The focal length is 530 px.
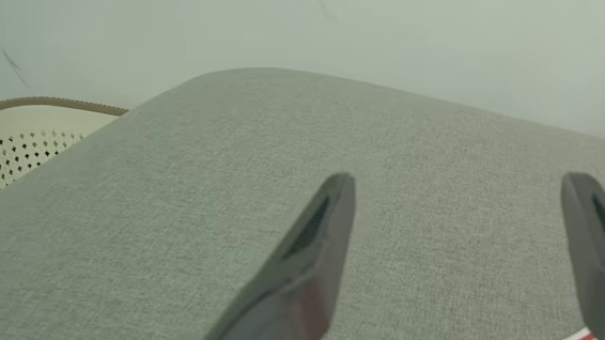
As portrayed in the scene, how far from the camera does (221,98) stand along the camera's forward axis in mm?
435

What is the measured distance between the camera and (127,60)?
29.17 inches

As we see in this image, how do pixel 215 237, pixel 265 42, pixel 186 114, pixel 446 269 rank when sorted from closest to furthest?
pixel 446 269, pixel 215 237, pixel 186 114, pixel 265 42

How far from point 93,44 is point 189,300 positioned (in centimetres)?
58.4

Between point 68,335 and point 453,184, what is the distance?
0.207 m

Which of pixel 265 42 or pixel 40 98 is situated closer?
pixel 265 42

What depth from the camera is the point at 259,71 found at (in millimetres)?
518

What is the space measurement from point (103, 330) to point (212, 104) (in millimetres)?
217

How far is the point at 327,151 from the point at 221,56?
37.7 cm

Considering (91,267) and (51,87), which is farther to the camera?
(51,87)

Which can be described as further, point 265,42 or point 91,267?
point 265,42

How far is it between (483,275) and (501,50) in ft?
1.243

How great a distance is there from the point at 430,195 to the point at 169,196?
146 millimetres

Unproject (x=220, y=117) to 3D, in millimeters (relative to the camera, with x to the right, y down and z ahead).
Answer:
(-57, -38, 405)

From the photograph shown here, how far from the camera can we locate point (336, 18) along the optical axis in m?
0.612

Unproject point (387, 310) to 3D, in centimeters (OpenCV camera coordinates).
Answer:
(3.7, 6.4, 23.9)

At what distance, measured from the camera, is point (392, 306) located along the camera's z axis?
241 mm

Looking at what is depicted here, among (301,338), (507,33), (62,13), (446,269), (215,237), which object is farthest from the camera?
(62,13)

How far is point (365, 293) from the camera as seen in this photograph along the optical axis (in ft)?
0.813

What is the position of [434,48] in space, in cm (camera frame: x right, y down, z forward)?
(14.7, -13.9, 58.4)

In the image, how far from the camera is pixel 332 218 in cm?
9.6

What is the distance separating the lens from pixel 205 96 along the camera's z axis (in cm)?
44.2

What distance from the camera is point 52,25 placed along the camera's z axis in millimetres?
759
